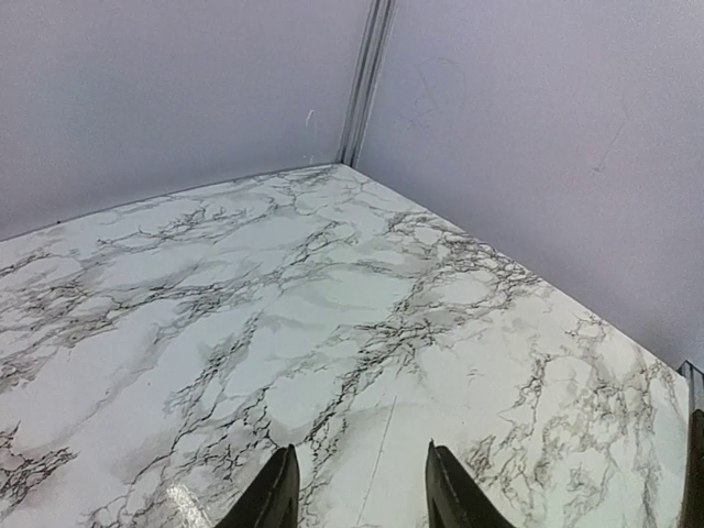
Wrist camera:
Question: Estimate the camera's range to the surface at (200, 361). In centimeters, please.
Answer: Roughly 26.8 centimeters.

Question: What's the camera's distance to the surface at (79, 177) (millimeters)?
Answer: Estimated at 381 millimeters.

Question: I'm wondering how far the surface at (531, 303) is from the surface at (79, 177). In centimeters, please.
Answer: They're about 60.8 centimeters apart.

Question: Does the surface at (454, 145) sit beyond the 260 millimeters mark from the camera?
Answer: Yes

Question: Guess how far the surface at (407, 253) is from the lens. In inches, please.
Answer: I'd say 18.4 inches.

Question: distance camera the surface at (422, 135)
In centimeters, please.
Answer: The surface at (422, 135) sits about 62.3 centimeters away.

